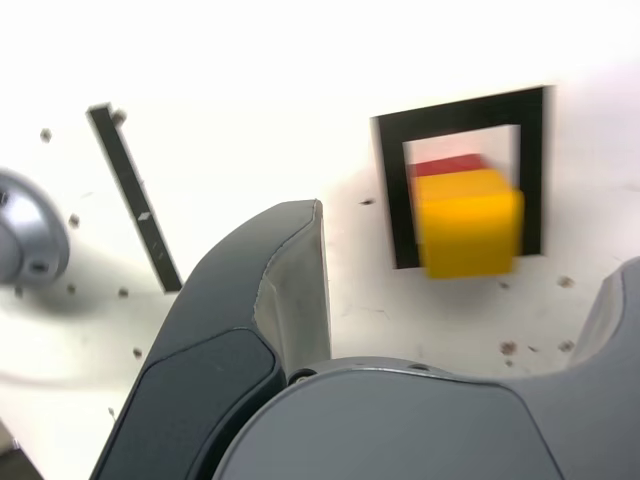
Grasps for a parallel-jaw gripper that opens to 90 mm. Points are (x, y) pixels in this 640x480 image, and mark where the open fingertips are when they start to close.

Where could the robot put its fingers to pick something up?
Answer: [[395, 220], [524, 208]]

